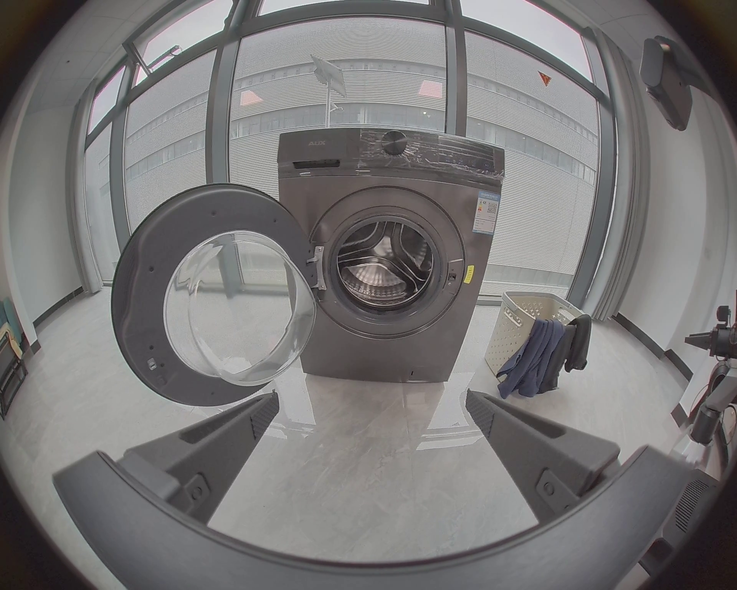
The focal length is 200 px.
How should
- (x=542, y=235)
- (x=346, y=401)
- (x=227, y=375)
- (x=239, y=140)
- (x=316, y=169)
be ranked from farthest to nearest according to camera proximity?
(x=542, y=235) > (x=239, y=140) > (x=346, y=401) > (x=316, y=169) > (x=227, y=375)

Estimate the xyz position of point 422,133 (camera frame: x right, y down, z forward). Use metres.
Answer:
(0.128, -0.378, 0.381)

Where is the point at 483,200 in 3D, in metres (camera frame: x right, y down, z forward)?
(0.294, -0.240, 0.438)

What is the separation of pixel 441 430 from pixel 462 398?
17.3 centimetres

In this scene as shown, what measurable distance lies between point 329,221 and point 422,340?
0.464 metres

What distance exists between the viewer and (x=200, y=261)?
0.254 metres

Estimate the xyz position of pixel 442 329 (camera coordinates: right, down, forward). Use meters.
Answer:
(0.241, 0.113, 0.618)

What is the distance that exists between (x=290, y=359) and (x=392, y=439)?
428mm

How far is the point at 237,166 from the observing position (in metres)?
1.045

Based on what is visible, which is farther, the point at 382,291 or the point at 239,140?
the point at 239,140

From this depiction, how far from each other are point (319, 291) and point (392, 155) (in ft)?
1.367

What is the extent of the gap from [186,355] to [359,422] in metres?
0.547

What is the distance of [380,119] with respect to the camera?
3.031 feet

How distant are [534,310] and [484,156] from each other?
79.4 cm

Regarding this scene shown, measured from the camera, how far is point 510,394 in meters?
0.666

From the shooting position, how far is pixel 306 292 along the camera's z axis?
411 millimetres

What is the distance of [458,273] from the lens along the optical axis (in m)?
0.536

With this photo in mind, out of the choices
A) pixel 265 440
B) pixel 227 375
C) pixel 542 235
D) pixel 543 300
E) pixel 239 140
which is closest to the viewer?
pixel 227 375

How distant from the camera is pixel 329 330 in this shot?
0.644 metres

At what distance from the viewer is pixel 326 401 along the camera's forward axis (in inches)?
26.24

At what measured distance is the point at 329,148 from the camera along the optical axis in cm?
40.2

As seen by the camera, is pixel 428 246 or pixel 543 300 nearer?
pixel 428 246

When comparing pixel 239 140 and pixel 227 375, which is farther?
pixel 239 140
